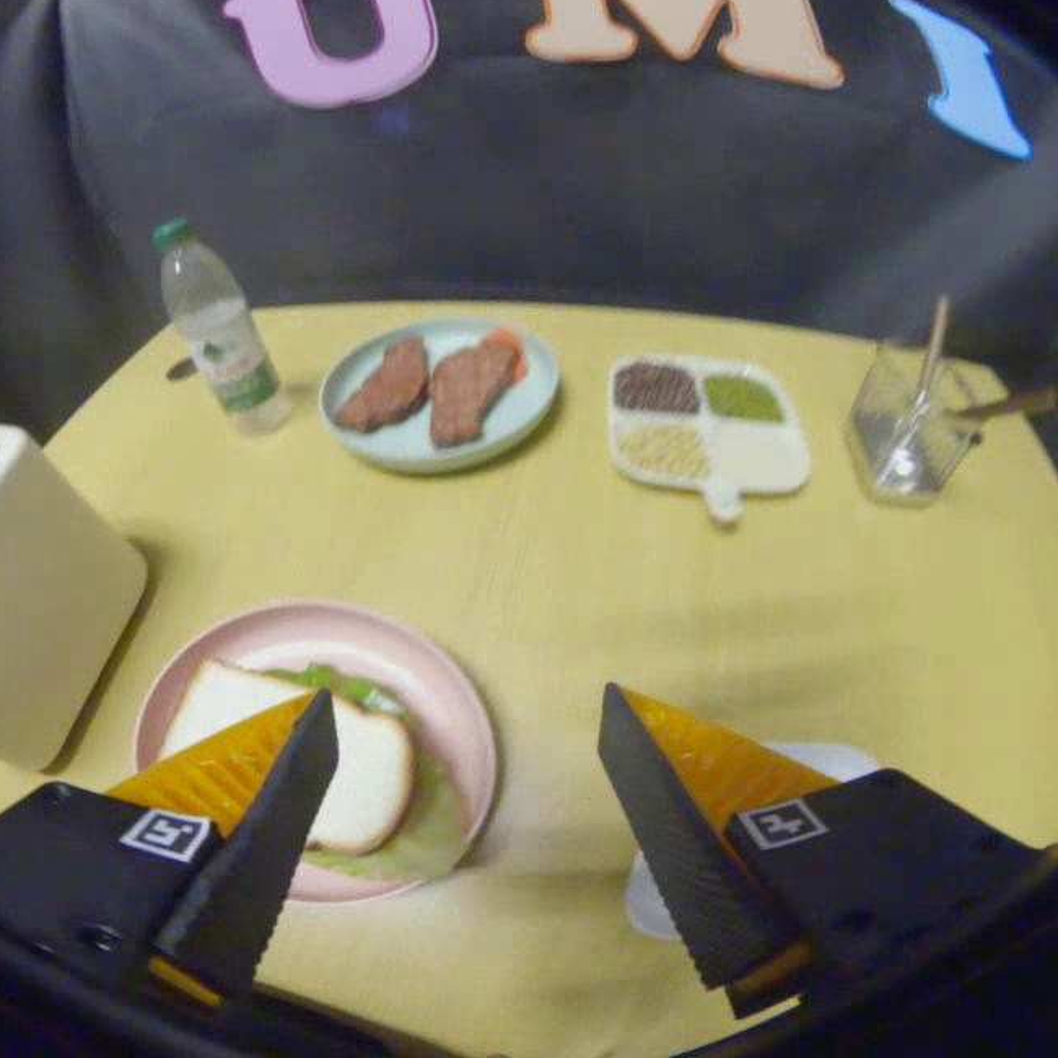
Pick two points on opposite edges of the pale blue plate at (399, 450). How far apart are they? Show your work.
True size ≈ 20.8 cm
Edge pixels: (319, 396), (554, 396)
Size in the image = 554 - 319 = 235 px
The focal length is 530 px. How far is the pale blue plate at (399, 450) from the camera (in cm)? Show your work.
Distance from the camera = focal length · true size / size in the image = 530 · 20.8 / 235 = 46.9 cm
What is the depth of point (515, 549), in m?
0.356
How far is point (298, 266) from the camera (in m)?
0.695
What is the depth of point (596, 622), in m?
0.312
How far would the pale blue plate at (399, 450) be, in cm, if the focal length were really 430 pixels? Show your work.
Distance from the camera = focal length · true size / size in the image = 430 · 20.8 / 235 = 38.1 cm
